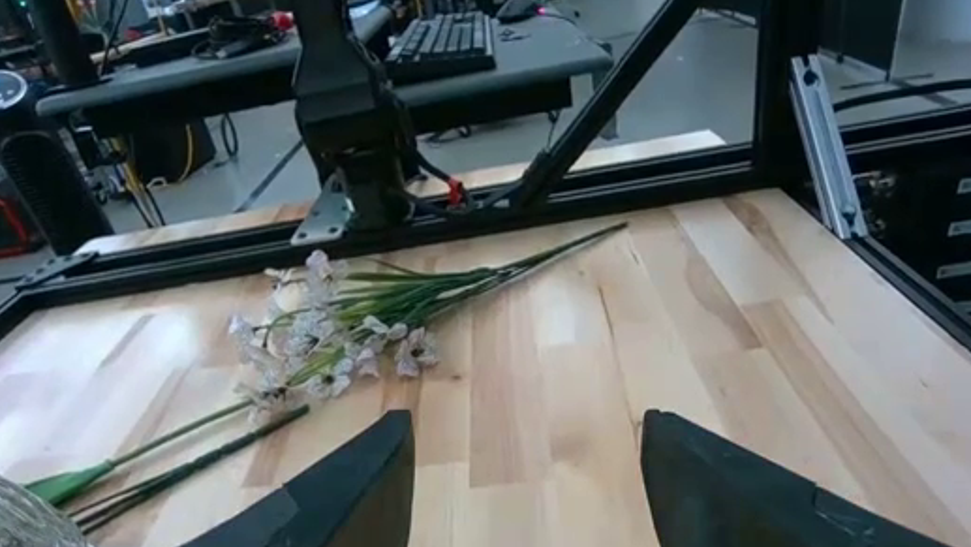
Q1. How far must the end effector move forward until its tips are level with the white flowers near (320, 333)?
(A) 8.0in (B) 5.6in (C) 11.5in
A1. (C) 11.5in

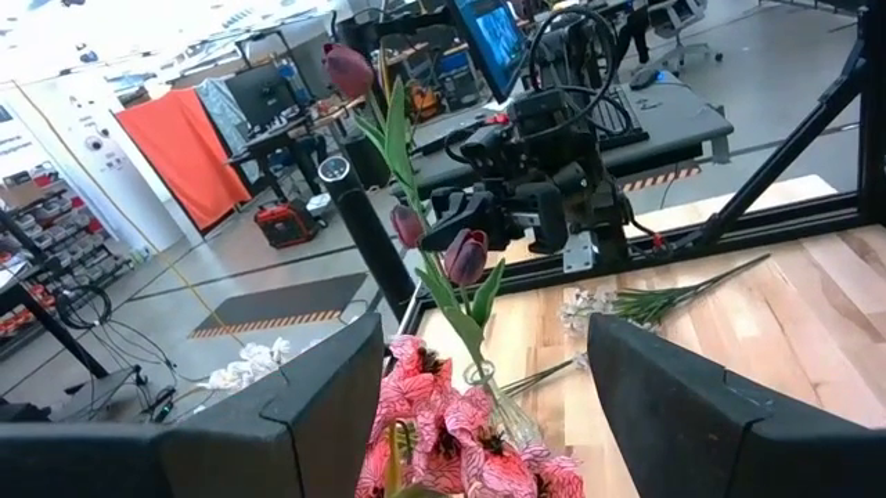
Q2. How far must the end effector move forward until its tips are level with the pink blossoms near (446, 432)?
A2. 0.8in

